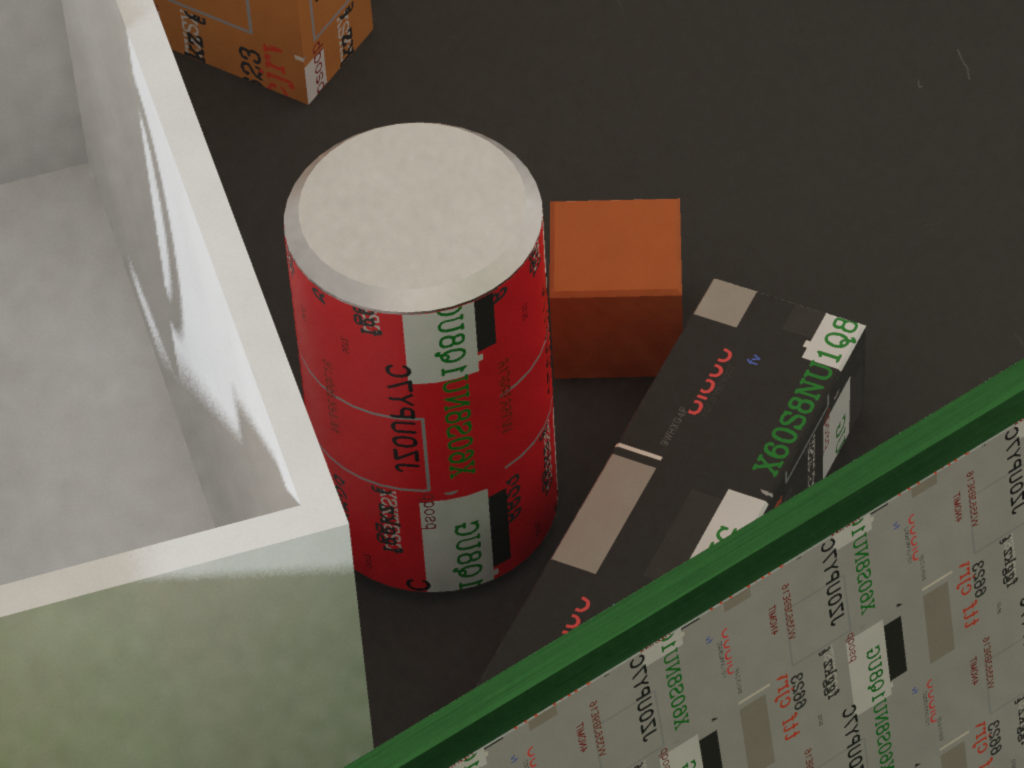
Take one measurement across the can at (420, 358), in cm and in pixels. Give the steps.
True span ≈ 6.5 cm
Endpoints: (300, 366), (549, 350)
Span in the image = √((549 - 300)² + (366 - 350)²) = 250 px
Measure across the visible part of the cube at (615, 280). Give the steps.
True span ≈ 4.9 cm
Endpoints: (614, 200), (617, 376)
Span in the image = √((617 - 614)² + (376 - 200)²) = 176 px
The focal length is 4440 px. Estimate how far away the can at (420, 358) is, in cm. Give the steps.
Distance from the camera = focal length × true span / span in the image = 4440 × 6.5 / 250 = 115.4 cm
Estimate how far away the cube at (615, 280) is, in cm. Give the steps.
Distance from the camera = focal length × true span / span in the image = 4440 × 4.9 / 176 = 123.6 cm
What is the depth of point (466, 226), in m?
1.123
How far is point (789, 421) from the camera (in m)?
1.190
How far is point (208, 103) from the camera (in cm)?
132.7
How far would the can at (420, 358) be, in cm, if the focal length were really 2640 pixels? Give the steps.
Distance from the camera = focal length × true span / span in the image = 2640 × 6.5 / 250 = 68.6 cm
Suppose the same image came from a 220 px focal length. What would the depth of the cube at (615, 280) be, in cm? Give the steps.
Distance from the camera = focal length × true span / span in the image = 220 × 4.9 / 176 = 6.1 cm
